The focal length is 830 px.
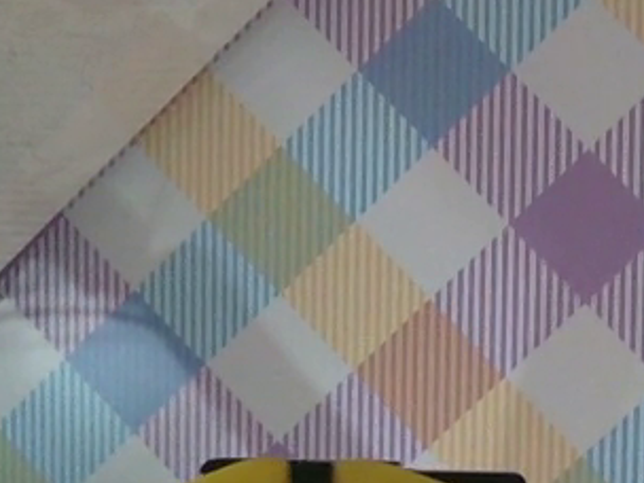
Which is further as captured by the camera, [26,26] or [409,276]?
[409,276]

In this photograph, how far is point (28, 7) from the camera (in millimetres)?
335

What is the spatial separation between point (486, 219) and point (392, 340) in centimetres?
12.5

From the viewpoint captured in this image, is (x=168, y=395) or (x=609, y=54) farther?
(x=168, y=395)

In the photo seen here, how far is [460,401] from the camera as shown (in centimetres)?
69.5

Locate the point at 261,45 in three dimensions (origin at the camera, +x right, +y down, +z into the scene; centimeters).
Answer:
(-5.0, -16.3, 68.0)

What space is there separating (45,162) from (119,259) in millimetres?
205

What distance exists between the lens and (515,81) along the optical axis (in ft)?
2.19

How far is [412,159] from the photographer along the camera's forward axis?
2.230 feet

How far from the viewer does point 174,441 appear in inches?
28.34

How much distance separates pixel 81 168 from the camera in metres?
0.58

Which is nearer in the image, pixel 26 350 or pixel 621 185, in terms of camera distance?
pixel 621 185

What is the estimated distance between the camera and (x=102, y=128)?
54.3 cm

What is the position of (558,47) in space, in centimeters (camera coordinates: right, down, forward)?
(19.0, -15.6, 66.2)

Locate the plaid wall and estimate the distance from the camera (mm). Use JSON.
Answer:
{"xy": [592, 200], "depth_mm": 671}

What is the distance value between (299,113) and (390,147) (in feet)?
0.26

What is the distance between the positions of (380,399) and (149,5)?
395 mm

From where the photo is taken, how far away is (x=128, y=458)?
72.4 centimetres
